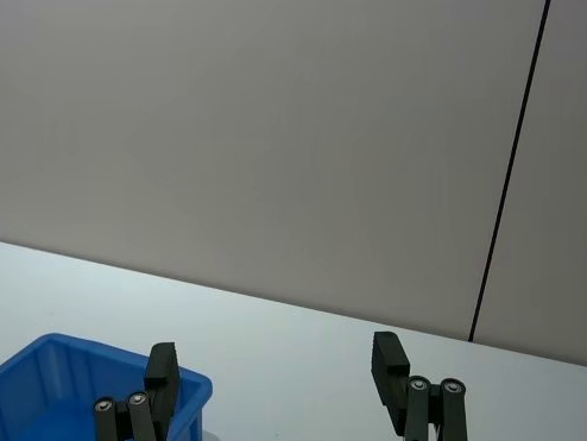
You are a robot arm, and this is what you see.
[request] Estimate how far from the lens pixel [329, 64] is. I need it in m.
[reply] 0.515
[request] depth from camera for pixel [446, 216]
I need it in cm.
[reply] 53.0
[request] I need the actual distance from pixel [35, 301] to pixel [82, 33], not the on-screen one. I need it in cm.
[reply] 35.6
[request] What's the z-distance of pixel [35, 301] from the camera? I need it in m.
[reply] 0.593
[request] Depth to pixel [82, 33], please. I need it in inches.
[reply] 23.3
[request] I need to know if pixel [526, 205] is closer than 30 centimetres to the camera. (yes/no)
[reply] no
